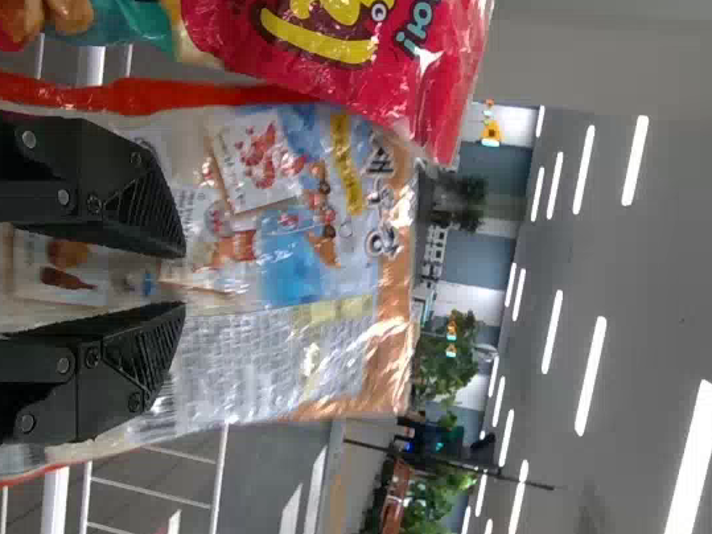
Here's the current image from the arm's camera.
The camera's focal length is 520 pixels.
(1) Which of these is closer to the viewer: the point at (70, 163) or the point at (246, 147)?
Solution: The point at (70, 163).
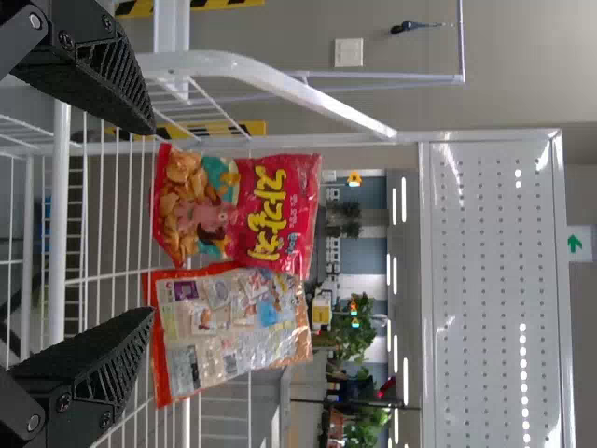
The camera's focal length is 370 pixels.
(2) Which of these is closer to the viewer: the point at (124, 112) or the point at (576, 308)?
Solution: The point at (124, 112).
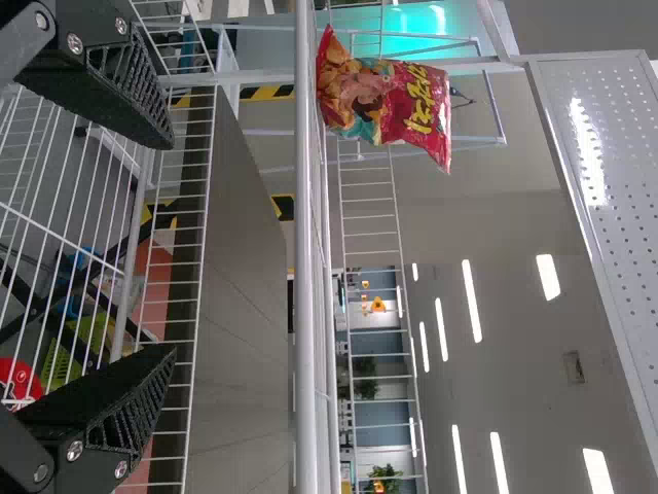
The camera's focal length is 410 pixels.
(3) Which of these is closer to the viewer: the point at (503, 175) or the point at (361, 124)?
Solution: The point at (361, 124).
